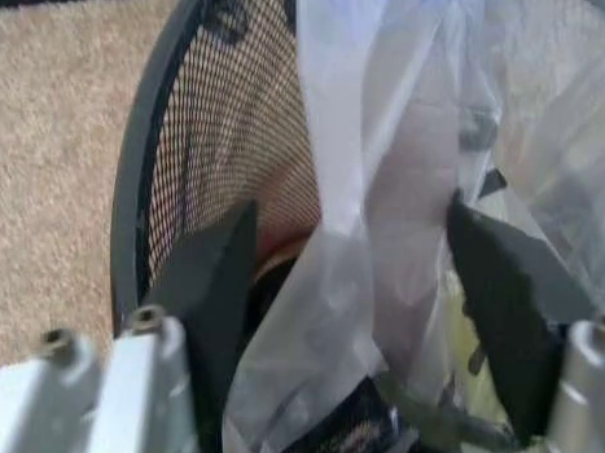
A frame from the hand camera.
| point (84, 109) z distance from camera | 0.401 m. |
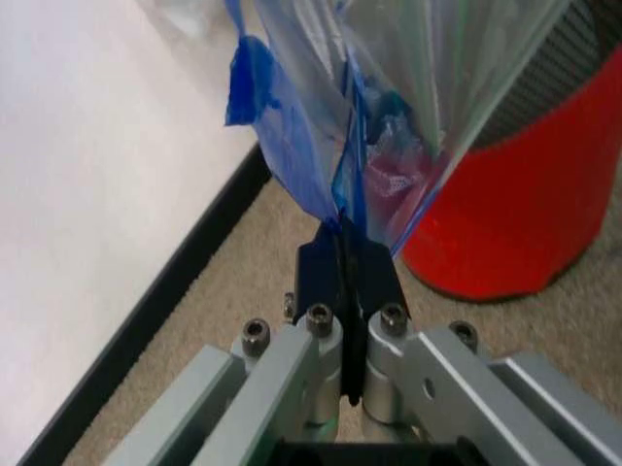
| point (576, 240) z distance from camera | 0.228 m. |
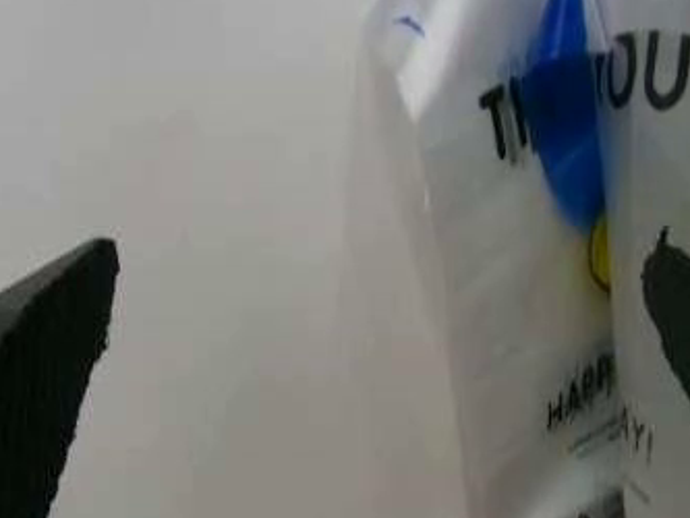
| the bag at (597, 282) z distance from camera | 0.413 m. |
